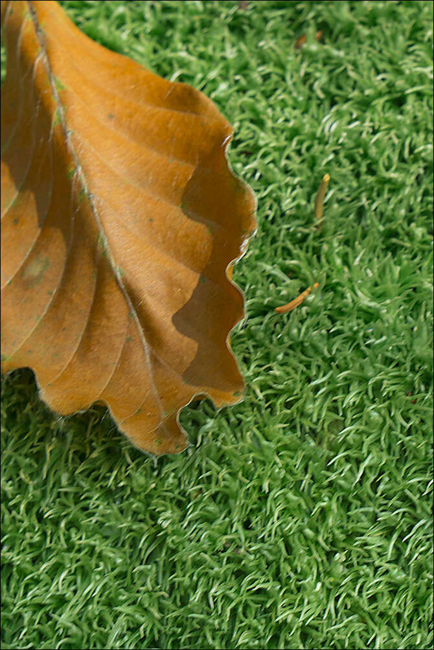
Input: Teleop here, how wide is the brown pine needle near x=320, y=197 so I can set the jaws?
Output: Roughly 0.2 cm.
Input: Please, the length of the brown pine needle near x=320, y=197?
Output: 1.2 cm.
